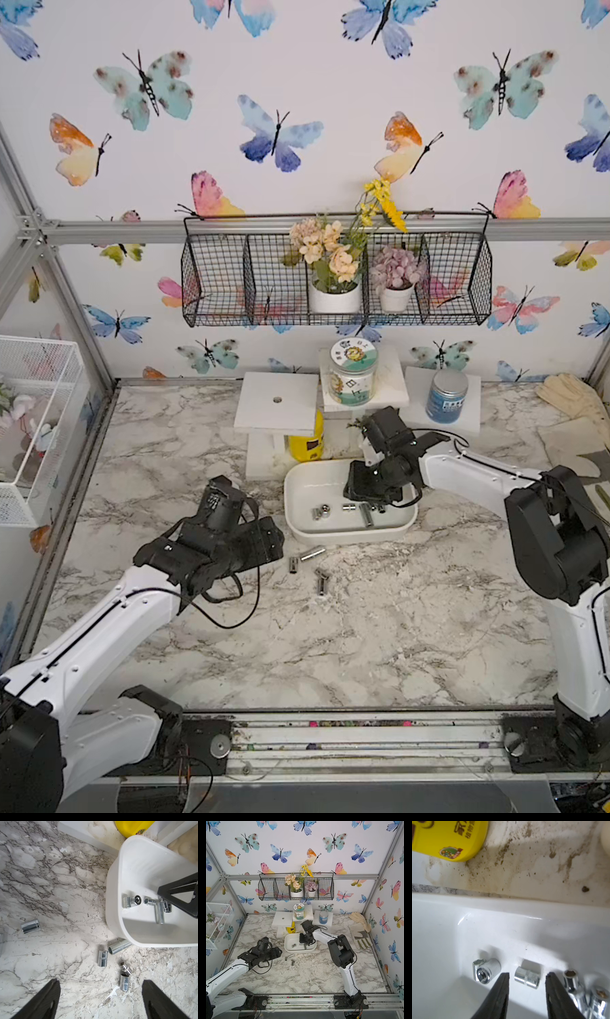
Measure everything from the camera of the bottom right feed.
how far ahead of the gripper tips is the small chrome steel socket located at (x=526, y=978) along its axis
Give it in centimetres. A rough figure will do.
2
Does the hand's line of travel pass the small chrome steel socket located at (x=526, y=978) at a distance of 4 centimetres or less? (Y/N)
Y
